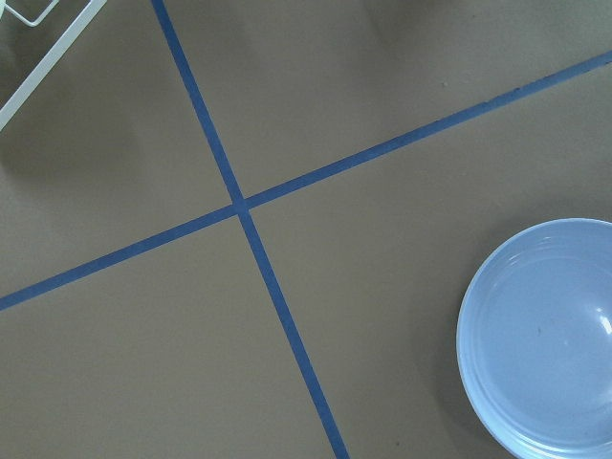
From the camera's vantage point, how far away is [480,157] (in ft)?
1.275

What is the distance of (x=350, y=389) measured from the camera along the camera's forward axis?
1.208ft

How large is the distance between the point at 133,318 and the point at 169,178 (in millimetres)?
123

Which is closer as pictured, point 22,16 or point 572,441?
point 572,441

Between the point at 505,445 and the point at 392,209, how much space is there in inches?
8.16

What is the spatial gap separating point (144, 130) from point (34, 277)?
0.156 meters

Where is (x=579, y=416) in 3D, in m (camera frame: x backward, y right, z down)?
(-0.363, 0.224, 0.151)

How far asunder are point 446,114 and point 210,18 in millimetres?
228

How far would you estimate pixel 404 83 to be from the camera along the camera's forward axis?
39.6 centimetres

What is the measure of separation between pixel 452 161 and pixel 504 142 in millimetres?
49

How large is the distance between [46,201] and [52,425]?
18.8cm

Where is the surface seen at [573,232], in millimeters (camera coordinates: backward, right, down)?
(-366, 220, 1)

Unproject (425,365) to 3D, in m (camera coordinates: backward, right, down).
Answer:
(-0.371, 0.099, 0.111)

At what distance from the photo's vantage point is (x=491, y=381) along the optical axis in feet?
1.197

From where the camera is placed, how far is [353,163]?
38.7 cm

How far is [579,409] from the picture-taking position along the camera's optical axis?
0.364 m

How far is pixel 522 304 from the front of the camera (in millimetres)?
372

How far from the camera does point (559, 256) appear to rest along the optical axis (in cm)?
37.2

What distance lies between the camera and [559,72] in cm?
39.8
